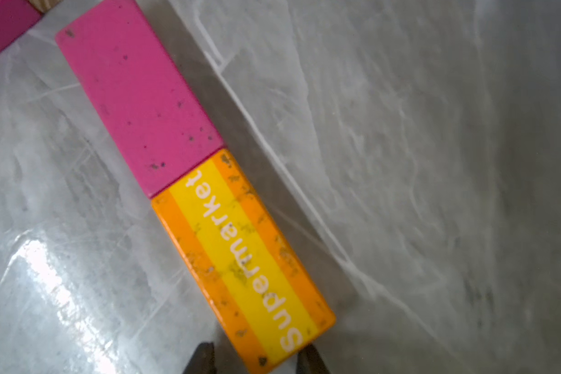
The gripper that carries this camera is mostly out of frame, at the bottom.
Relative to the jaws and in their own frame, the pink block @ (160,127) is 3.0cm to the left, 6.1cm up and 2.7cm forward.
